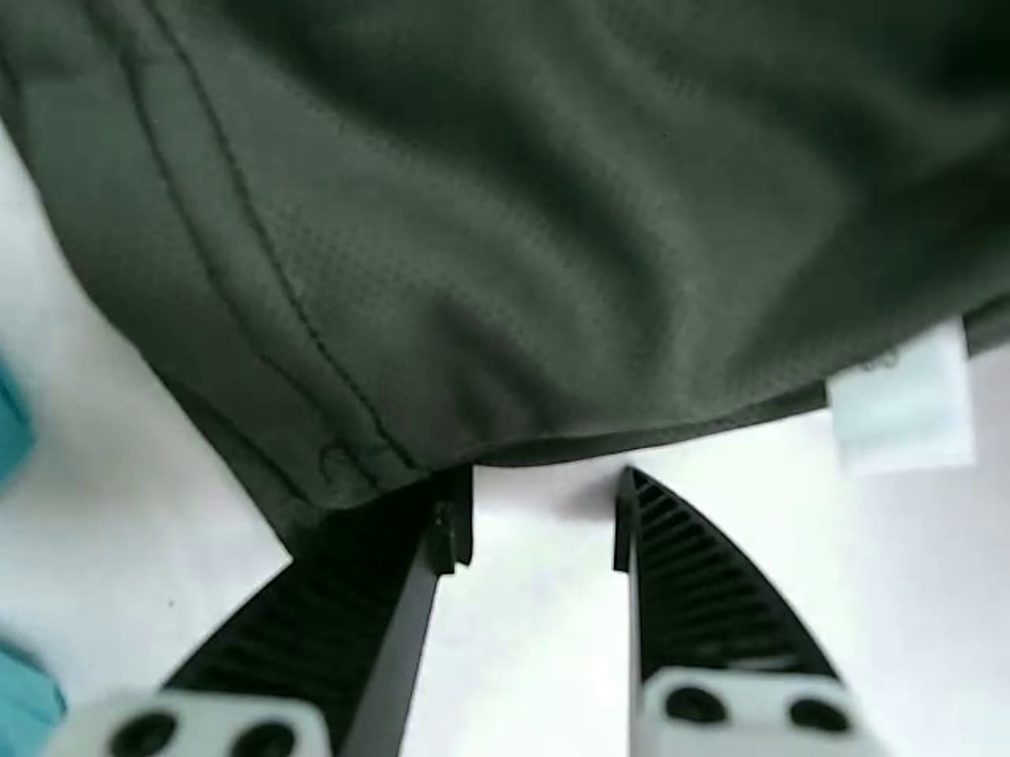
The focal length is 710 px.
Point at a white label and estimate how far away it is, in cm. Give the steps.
Location: (900, 412)
Edges: (831, 408), (969, 391)
Apparent size = sqrt((969 - 831)^2 + (408 - 391)^2) = 139 px
Real size: about 2.1 cm
Distance from the camera = focal length * real size / apparent size = 710 * 2.1 / 139 = 10.7 cm
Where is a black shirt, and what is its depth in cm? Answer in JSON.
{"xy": [554, 205], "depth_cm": 10.0}
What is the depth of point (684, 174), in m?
0.101
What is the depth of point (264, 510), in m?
0.118
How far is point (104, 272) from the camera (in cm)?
10.0
